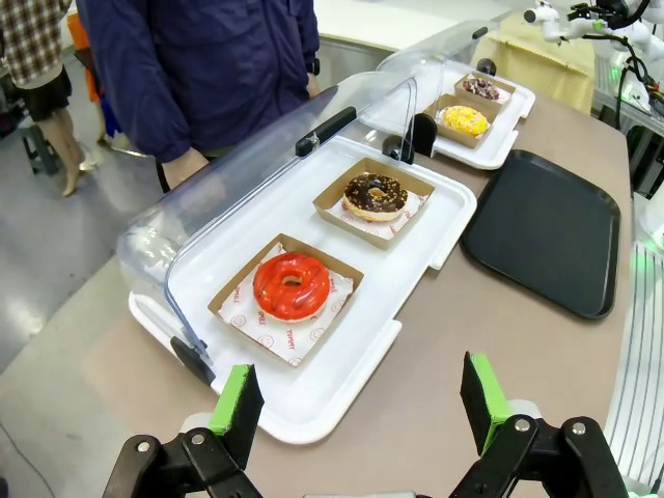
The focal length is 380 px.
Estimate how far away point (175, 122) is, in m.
0.583
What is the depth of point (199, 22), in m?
0.510
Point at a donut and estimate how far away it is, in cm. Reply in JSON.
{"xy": [292, 282], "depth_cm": 46.4}
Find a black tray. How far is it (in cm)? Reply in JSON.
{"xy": [543, 227], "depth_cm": 55.3}
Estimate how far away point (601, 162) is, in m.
0.695
